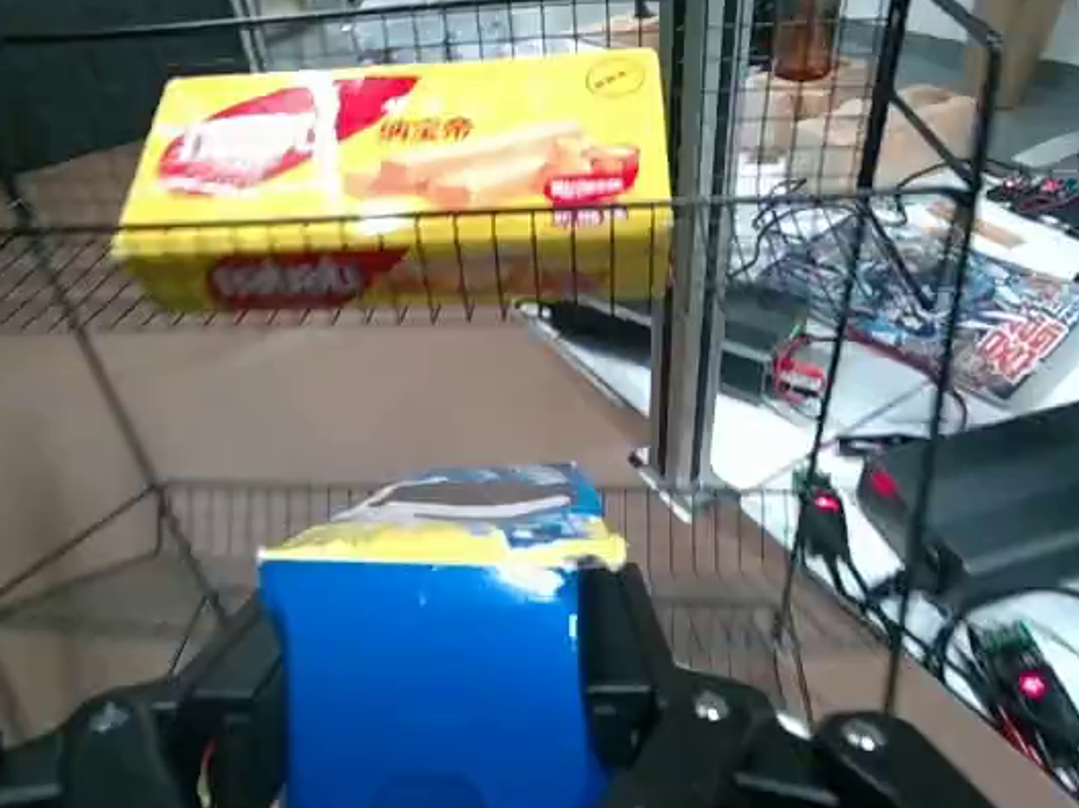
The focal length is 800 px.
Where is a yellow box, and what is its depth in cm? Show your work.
Pixel: (502, 178)
Edge pixels: (127, 195), (665, 172)
Apparent span = √((665 - 127)² + (195 - 172)²) = 538 px
Physical span ≈ 19.6 cm
Depth = focal length · physical span / apparent span = 800 · 19.6 / 538 = 29.1 cm
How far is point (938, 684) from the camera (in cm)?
51.9
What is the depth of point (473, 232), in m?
0.263
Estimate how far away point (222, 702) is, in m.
0.107
